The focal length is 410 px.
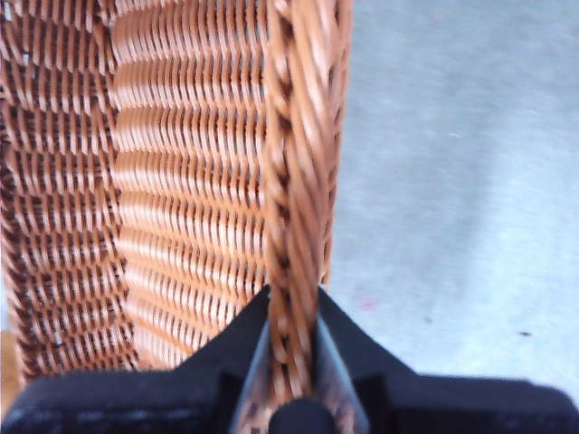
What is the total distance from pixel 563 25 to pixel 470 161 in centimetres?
8.0

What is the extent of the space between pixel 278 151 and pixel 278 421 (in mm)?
60

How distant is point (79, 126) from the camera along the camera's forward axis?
0.23 m

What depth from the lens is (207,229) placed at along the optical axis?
0.19 metres

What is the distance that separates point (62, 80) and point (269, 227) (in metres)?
0.18

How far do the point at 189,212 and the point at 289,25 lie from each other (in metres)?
0.12

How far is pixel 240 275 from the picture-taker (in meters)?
0.18

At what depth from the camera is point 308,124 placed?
0.10 meters

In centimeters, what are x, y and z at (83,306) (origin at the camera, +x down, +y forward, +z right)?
(5.3, 23.8, -12.3)

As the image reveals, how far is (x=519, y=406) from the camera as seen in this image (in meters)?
0.05

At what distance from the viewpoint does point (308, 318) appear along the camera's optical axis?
0.343ft

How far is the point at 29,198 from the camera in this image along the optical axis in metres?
0.22

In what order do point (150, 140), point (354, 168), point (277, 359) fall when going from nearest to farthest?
point (277, 359)
point (150, 140)
point (354, 168)

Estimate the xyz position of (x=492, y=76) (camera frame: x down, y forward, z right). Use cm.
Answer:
(-7.6, 22.3, 10.6)

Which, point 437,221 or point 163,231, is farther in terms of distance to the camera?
point 437,221

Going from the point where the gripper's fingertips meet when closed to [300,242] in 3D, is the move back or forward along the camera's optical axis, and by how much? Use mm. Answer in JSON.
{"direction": "back", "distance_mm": 31}

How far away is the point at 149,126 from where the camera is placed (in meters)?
0.21

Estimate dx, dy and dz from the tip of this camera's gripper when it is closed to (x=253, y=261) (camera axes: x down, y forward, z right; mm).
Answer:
(-6, 45, -19)

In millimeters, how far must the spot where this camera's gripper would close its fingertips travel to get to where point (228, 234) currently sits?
63

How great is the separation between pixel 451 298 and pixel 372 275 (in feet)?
0.16

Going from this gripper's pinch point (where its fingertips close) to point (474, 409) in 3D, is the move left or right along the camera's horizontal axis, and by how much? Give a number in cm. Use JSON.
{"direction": "right", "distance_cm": 2.3}

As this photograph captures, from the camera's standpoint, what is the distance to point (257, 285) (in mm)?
179

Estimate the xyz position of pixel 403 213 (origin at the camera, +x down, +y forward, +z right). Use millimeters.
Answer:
(-1, 248, 65)

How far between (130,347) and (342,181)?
6.51 inches

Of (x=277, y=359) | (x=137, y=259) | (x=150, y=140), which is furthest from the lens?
(x=137, y=259)

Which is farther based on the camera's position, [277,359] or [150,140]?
[150,140]

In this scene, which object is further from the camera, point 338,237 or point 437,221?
point 338,237
